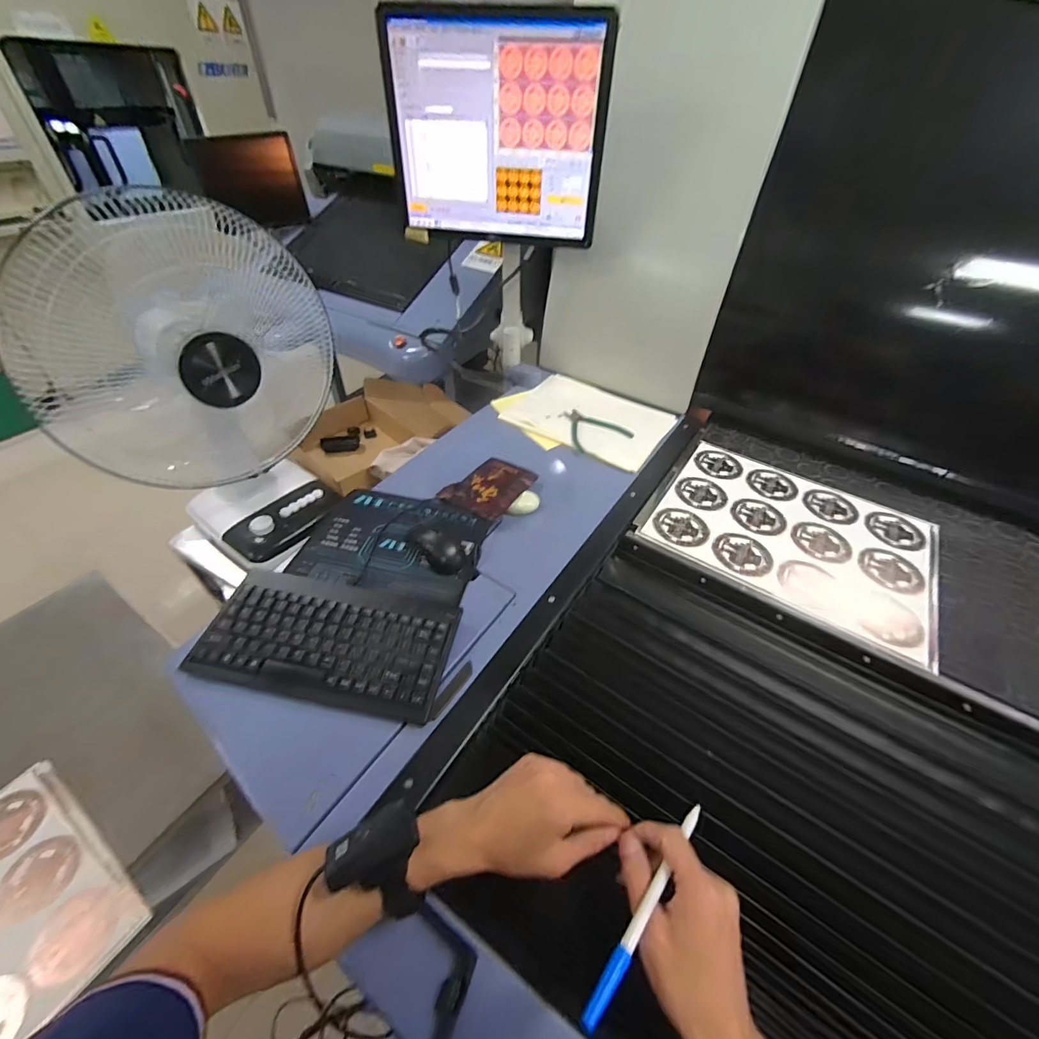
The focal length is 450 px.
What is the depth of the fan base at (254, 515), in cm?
102.5
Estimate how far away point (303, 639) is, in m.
0.538
